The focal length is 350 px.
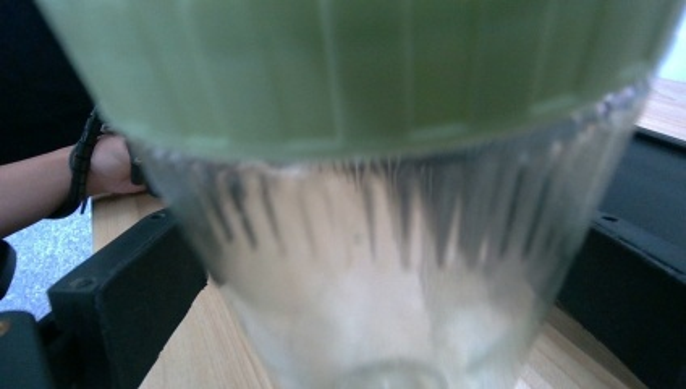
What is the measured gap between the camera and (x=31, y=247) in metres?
1.283

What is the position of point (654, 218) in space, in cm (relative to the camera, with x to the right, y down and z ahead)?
(20.8, 1.6, 23.3)

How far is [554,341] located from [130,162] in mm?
348

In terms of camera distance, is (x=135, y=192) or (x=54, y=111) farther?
(x=54, y=111)

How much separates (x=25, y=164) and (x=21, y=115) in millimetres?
864

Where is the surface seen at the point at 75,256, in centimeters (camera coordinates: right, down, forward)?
(-93.4, 21.9, 122.0)

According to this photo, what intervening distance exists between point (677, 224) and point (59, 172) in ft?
1.595

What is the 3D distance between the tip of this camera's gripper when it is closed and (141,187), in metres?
0.309

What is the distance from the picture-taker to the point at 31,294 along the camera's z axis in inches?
43.80

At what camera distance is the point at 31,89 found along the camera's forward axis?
920 mm

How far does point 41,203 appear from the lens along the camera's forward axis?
0.321 m

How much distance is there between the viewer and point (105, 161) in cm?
31.1

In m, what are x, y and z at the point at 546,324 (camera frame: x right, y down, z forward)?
(0.118, 0.076, 0.203)

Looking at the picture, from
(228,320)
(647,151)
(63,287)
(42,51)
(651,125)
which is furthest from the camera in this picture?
(42,51)

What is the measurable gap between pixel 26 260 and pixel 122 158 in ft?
4.376

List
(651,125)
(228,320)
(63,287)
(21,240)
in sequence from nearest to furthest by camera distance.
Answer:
(63,287) < (228,320) < (651,125) < (21,240)

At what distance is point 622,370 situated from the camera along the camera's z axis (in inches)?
7.10

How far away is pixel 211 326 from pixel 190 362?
0.024 metres

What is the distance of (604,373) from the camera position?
180mm

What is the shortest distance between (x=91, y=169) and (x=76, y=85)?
86.8cm

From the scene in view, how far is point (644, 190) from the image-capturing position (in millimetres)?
252

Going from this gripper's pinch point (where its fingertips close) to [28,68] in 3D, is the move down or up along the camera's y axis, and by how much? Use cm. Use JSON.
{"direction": "up", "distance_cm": 32.6}

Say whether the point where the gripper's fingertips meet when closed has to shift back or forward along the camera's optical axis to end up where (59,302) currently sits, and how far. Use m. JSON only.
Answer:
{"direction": "back", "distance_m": 0.056}

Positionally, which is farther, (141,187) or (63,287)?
(141,187)

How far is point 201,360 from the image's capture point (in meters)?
0.213

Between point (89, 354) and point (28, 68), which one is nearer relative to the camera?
point (89, 354)

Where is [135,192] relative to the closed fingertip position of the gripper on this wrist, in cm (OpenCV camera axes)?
(-21.6, -0.9, 23.7)
